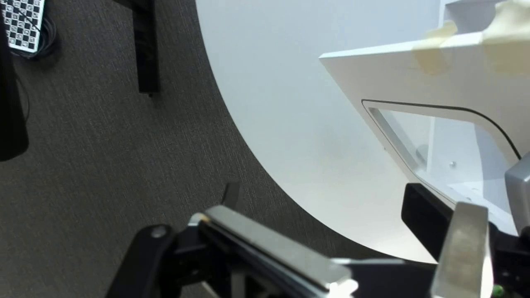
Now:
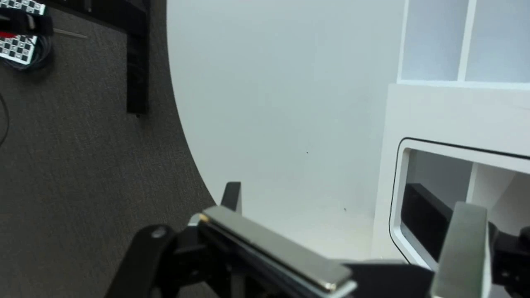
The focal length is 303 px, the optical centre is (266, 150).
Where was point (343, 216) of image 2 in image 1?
[384, 156]
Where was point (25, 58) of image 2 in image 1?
[31, 45]
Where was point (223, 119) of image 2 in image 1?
[256, 63]
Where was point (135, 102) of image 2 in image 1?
[146, 80]
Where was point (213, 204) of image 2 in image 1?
[233, 180]
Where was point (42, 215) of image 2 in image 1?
[66, 204]
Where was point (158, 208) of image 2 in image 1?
[179, 188]
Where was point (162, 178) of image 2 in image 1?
[180, 157]
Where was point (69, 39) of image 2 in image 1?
[73, 23]
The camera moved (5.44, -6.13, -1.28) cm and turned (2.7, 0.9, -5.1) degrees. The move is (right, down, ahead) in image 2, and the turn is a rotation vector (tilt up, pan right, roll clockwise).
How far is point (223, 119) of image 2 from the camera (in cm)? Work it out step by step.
Match in image 1: (256, 63)
Lens distortion: small
Corrected for the turn = (256, 63) rotated by (-2.7, -0.9, 5.1) degrees = (258, 77)
Disparity in y = 77 − 119 = -42 px
Pixels from centre = 77 − 150 = -73 px
Depth = (focal length × move down − pixels from centre × move ahead) / disparity = (303 × (-6.13) − (-73) × (-1.28)) / (-42) = (-1857.39 − 93.44) / (-42) = -1950.83 / (-42) = 46.4 cm
